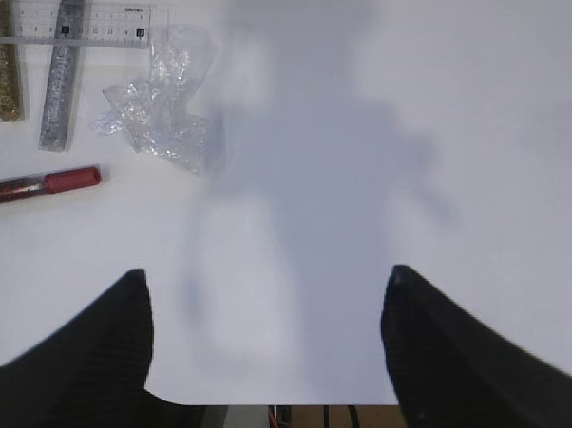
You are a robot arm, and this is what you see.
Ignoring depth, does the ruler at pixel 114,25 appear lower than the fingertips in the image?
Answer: no
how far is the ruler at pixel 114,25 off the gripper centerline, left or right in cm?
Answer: left by 10.0
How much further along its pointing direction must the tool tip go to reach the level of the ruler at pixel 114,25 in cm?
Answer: 24.3
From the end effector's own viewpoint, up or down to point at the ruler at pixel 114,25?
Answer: up
